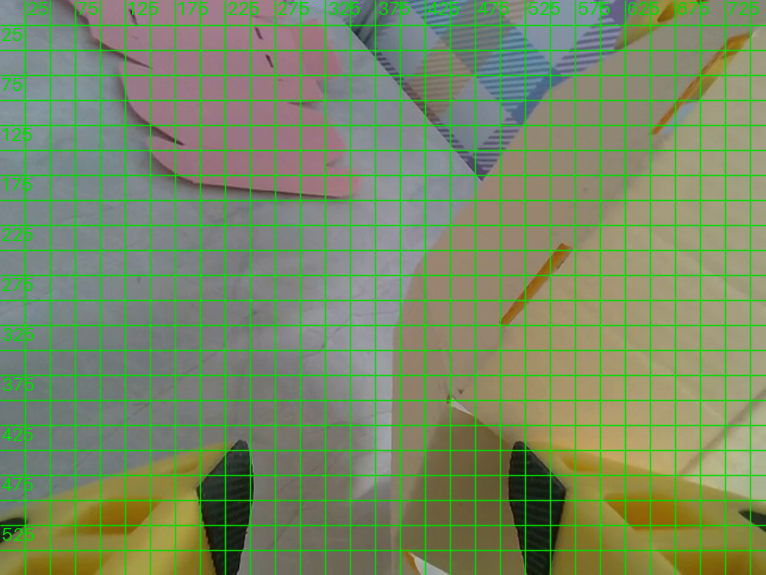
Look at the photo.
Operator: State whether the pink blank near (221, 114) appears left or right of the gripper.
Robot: left
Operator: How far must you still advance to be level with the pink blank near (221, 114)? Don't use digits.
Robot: thirty-nine centimetres
